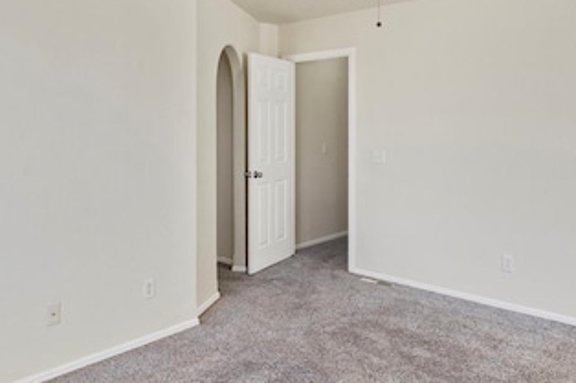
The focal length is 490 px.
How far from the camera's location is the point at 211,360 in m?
2.91

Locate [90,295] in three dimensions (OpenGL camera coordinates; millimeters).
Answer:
(-1131, -591, -2845)

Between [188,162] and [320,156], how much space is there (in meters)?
2.54

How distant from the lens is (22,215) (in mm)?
2520

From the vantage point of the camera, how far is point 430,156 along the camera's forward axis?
159 inches

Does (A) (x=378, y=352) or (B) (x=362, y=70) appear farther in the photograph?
(B) (x=362, y=70)

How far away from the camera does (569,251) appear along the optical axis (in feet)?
11.3

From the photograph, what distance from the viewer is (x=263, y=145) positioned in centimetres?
443

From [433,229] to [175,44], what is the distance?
97.7 inches

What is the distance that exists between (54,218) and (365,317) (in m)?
2.16

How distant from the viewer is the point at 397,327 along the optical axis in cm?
341

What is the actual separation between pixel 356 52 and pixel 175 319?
2688 mm

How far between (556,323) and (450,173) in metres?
1.27

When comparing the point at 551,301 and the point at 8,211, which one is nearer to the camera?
the point at 8,211

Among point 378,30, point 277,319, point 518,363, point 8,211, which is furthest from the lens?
point 378,30

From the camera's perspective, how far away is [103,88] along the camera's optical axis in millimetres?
2792

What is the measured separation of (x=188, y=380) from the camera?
2.68 meters

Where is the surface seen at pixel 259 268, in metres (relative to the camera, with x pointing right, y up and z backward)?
(-0.27, -0.69, -4.58)

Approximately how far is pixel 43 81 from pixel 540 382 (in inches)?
121

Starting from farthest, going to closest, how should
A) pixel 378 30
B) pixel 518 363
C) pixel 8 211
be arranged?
1. pixel 378 30
2. pixel 518 363
3. pixel 8 211

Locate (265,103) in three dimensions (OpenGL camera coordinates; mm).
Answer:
(-210, 803, -4401)

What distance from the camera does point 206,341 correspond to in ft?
10.3
